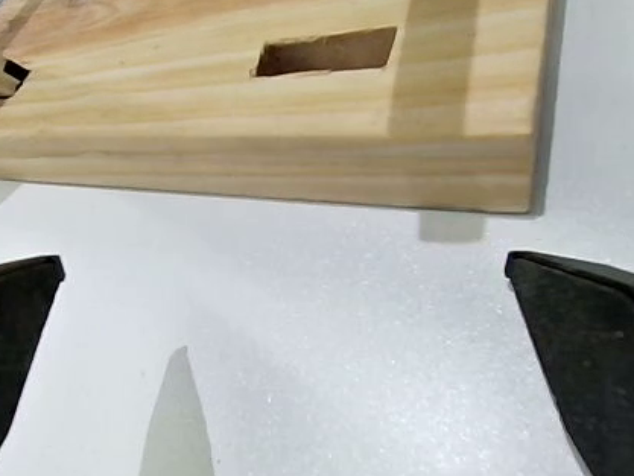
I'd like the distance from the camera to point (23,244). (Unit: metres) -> 0.193 m
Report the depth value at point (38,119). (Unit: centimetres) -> 18.2 cm
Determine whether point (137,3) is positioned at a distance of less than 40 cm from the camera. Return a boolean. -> true
